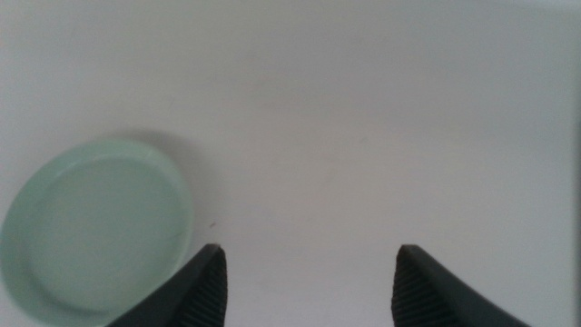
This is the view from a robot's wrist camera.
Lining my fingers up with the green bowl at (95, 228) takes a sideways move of 0.211m to the left.
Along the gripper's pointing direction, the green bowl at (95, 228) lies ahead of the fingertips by 0.279m.
